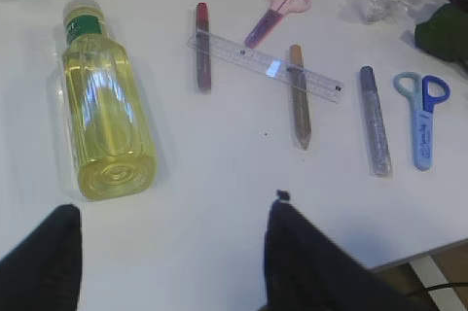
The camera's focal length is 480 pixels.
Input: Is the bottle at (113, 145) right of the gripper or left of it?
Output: Should be left.
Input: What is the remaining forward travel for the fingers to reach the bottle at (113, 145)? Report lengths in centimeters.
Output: 22.6 centimeters more.
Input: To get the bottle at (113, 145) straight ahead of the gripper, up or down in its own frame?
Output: The gripper should go down.
